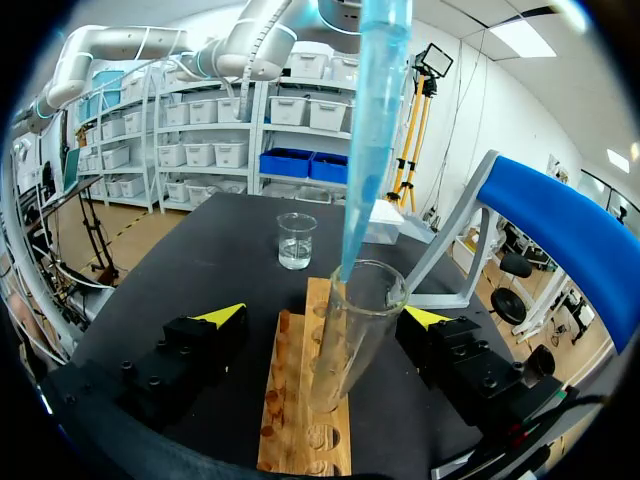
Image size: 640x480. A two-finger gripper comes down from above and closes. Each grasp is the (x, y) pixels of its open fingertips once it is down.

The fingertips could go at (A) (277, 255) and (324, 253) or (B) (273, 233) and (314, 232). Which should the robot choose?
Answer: B

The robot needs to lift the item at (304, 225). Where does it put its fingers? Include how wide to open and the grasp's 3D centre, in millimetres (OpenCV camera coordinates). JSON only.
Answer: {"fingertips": [[270, 234], [320, 239]], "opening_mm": 87, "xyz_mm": [-49, 6, 362]}

